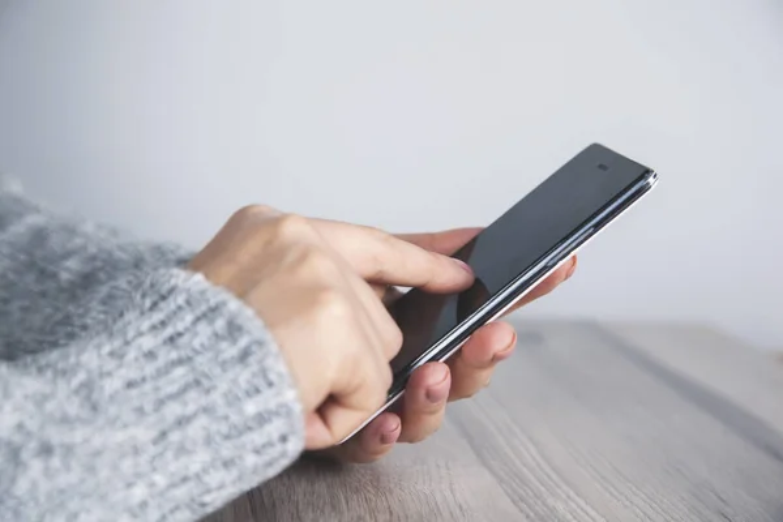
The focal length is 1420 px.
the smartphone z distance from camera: 47.3 cm
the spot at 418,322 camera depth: 46.9 cm
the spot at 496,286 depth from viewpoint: 46.2 cm
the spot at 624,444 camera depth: 51.1 cm
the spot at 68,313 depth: 45.5 cm
